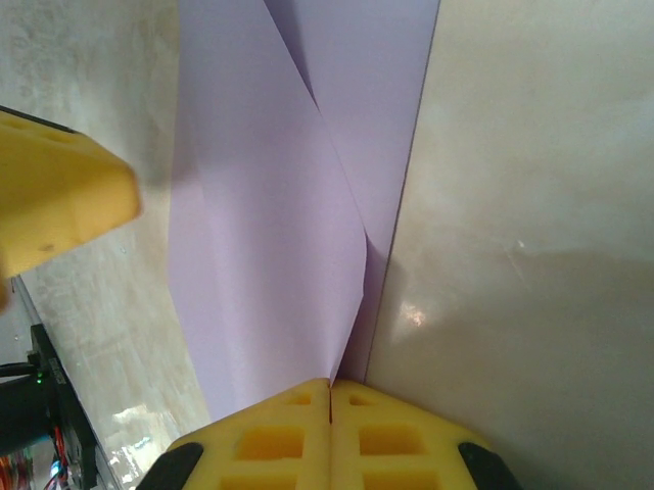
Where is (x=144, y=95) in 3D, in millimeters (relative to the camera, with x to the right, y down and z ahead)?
(-72, -61, 157)

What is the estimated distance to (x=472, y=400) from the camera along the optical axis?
0.232 ft

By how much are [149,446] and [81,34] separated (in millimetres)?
217

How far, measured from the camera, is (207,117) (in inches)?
4.85

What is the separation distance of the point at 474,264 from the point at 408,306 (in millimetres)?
17

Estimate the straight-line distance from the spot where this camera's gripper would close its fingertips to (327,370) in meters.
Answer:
0.007

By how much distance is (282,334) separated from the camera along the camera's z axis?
0.106 m

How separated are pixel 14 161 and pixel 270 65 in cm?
7.7

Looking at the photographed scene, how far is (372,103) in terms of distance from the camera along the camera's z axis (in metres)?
0.078

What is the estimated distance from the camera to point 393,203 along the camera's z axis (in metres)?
0.077

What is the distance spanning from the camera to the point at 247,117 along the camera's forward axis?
0.354 feet

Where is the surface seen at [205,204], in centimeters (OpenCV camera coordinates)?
(-3.9, -1.5, 13.1)

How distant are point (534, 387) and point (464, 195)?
3.2 cm

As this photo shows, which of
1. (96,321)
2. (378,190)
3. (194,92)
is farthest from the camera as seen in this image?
(96,321)

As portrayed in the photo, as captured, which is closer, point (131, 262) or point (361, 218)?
point (361, 218)

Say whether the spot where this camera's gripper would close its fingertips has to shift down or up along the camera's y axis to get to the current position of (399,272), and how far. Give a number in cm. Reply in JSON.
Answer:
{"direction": "up", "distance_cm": 3.1}

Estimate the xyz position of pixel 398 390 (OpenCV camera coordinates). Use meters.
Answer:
(0.015, 0.029, 0.083)

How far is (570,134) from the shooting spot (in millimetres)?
55

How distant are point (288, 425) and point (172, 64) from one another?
0.406 ft

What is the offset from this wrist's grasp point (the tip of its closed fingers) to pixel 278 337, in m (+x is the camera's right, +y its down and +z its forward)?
(-0.014, -0.012, 0.015)

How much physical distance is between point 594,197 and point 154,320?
0.174 metres

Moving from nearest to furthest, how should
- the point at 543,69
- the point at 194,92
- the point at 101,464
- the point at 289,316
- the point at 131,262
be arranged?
1. the point at 543,69
2. the point at 289,316
3. the point at 194,92
4. the point at 131,262
5. the point at 101,464

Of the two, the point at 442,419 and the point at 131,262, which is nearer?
the point at 442,419

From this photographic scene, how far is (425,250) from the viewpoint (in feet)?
0.242

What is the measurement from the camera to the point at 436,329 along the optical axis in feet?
0.244

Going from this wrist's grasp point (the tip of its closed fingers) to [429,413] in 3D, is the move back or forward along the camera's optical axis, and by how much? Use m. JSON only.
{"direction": "back", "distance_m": 0.019}
